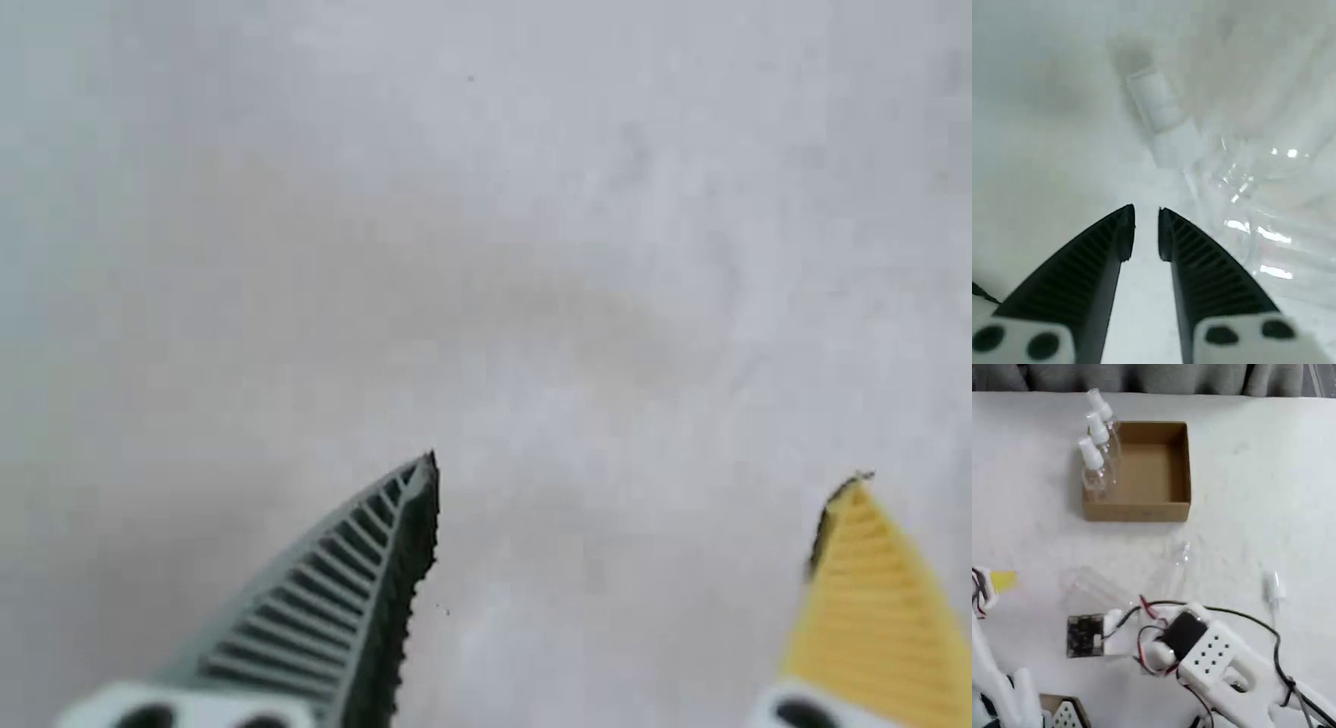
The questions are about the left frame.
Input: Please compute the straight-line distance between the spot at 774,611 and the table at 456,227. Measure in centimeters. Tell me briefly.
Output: Taking depth into account, the spot at 774,611 and the table at 456,227 are 12.3 centimeters apart.
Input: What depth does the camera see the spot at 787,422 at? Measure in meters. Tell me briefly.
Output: Seen from the camera, the spot at 787,422 lies at a depth of 0.171 meters.
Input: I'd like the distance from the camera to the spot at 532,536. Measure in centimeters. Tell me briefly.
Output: Measured from the camera, the spot at 532,536 is 17.3 centimeters away.
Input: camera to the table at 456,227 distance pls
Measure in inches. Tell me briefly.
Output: The z-distance from the camera to the table at 456,227 is 6.9 inches.
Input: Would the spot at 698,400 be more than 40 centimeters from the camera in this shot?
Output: No
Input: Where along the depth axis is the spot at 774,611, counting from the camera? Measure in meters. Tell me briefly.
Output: The spot at 774,611 has a depth from the camera of 0.167 meters.
